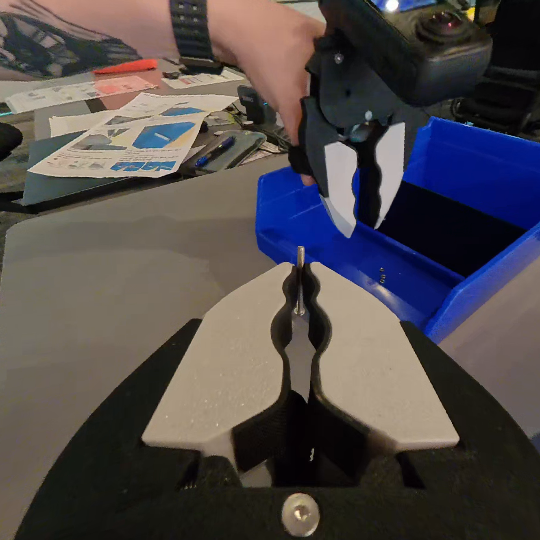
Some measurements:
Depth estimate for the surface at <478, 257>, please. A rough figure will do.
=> The camera sees the surface at <478, 257> at a depth of 30cm.
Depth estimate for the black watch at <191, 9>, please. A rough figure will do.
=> The camera sees the black watch at <191, 9> at a depth of 25cm.
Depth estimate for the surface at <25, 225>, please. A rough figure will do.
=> The camera sees the surface at <25, 225> at a depth of 49cm.
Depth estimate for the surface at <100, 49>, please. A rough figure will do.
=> The camera sees the surface at <100, 49> at a depth of 27cm.
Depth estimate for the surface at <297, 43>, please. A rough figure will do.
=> The camera sees the surface at <297, 43> at a depth of 24cm.
